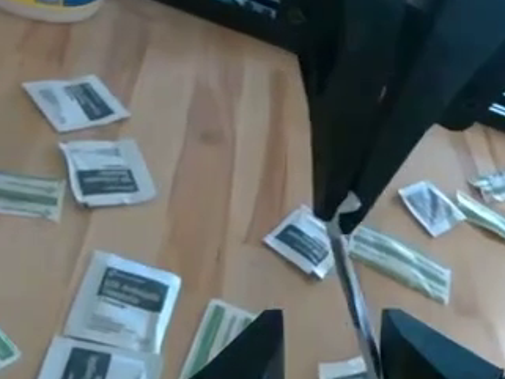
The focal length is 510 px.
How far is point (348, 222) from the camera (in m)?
0.115
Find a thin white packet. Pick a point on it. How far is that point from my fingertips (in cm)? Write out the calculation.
Where the fingertips would meet: at (344, 336), depth ≈ 10.9 cm
Thin white packet: at (128, 293), depth ≈ 29.2 cm
Ahead = object depth − fingertip depth = 29.2 − 10.9 = 18.3 cm
Right of the fingertips ≈ -10.5 cm
Down from the fingertips ≈ 0.7 cm
Total distance = √(ahead² + right² + down²) = √(18.3² + (-10.5)² + 0.7²) = 21.1 cm
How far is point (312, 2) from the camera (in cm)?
14.5
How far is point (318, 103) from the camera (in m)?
0.133
